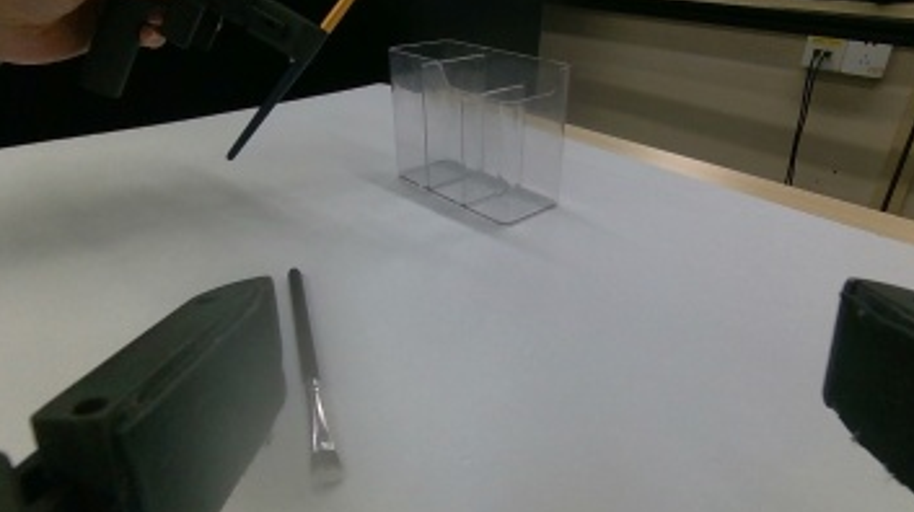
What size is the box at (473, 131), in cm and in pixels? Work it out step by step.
Actual span ≈ 12.3 cm
Endpoints: (467, 207), (480, 48)
Span in pixels = √((480 - 467)² + (207 - 48)²) = 160 px
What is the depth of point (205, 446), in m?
0.07
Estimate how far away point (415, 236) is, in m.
0.37
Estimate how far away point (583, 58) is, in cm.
172.5
